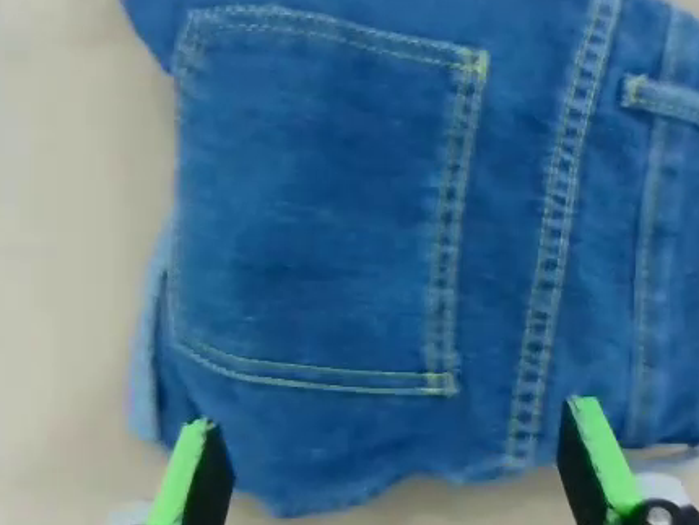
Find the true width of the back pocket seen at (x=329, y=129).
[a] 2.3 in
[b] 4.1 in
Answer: b
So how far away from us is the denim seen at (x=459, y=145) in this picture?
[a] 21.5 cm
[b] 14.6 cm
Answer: a
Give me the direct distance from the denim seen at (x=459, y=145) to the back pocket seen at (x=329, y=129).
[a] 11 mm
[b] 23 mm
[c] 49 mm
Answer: c
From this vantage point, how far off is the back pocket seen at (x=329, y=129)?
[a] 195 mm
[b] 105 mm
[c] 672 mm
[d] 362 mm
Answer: a
